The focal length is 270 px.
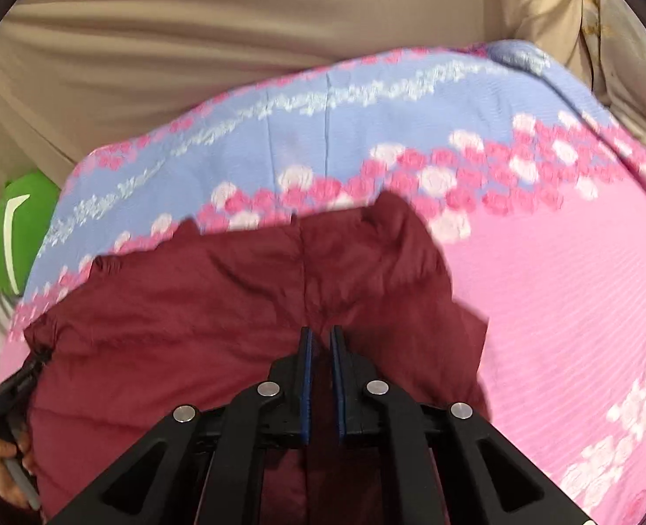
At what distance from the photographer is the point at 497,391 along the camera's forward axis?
0.370ft

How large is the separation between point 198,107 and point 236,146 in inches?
8.25

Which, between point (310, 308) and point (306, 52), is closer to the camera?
point (310, 308)

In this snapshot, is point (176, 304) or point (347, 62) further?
point (347, 62)

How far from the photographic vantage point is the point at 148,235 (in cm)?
31.3

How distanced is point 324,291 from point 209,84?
1.535 ft

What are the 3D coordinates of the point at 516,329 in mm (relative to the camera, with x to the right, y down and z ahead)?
(117, 39, 129)

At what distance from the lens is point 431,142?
248mm

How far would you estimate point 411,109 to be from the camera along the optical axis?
28.0cm

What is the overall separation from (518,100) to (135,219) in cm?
58.2

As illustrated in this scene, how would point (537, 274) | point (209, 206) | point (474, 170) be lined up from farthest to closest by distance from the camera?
point (209, 206) → point (474, 170) → point (537, 274)

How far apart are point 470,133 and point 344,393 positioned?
29.3 centimetres

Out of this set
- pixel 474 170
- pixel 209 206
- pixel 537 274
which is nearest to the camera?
pixel 537 274

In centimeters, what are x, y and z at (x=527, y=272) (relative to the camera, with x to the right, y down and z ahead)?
(14.1, 0.6, 14.7)

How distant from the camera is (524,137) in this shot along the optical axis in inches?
8.73

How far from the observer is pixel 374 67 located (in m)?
0.342

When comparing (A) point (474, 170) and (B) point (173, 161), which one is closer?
(A) point (474, 170)

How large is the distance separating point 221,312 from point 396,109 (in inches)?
11.65

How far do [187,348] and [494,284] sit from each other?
0.671 feet

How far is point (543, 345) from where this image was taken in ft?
0.380

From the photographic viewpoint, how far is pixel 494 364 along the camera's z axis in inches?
4.84

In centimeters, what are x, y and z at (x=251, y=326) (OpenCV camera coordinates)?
(-4.5, 4.0, 16.3)

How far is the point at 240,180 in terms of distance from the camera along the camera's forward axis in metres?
0.301
